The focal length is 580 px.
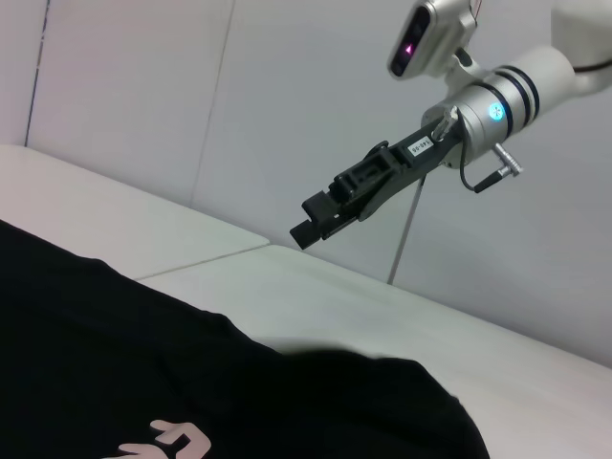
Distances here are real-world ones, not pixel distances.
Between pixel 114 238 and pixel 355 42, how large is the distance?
17.90 inches

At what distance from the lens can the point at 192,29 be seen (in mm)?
979

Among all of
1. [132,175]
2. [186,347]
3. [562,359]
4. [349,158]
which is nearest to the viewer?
[186,347]

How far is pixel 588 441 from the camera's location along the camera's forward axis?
54.6cm

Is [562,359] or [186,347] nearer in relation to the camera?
[186,347]

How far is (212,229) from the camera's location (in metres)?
0.924

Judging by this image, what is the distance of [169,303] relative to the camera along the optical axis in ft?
1.895

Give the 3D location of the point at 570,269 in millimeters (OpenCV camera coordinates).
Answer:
(372, 50, 808)

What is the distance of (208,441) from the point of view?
0.389 meters

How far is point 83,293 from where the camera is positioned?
21.86 inches

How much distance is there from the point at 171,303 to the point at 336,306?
231 mm

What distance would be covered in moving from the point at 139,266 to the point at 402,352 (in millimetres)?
313

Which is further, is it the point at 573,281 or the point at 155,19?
the point at 155,19

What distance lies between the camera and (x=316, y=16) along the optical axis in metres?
0.899

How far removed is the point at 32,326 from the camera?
47.4 centimetres

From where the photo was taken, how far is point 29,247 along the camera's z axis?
631 mm

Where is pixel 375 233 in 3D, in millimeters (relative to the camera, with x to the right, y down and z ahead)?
(118, 1, 903)

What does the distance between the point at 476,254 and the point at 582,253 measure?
13.7 centimetres

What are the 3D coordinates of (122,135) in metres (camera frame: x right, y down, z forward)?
(-0.318, -0.177, 1.055)

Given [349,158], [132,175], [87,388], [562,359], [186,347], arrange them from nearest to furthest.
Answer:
1. [87,388]
2. [186,347]
3. [562,359]
4. [349,158]
5. [132,175]

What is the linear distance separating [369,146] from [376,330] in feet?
1.056

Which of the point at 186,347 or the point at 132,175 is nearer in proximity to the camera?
the point at 186,347

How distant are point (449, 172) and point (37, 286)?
568 mm
